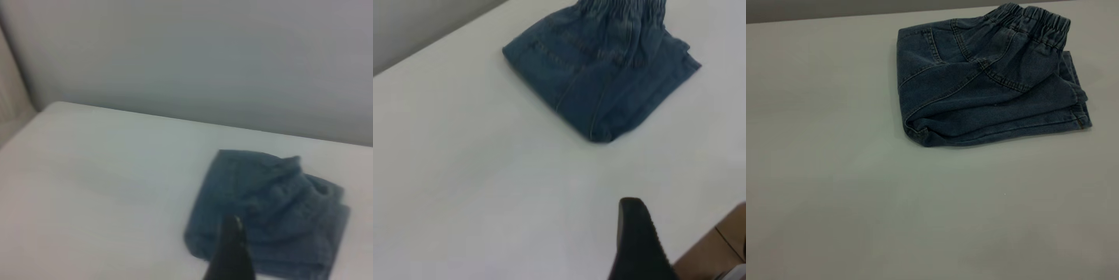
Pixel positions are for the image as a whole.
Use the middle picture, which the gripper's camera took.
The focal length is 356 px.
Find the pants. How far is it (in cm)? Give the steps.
Position in the image: (601, 76)
Opposite edges: (547, 103), (664, 14)
Span in the image = √((664 - 547)² + (103 - 14)²) = 147 px
Real span ≈ 26.0 cm
Distance = focal length × real span / span in the image = 356 × 26.0 / 147 = 63.0 cm
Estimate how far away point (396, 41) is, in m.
0.706
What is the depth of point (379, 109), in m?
0.636
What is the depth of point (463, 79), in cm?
66.4
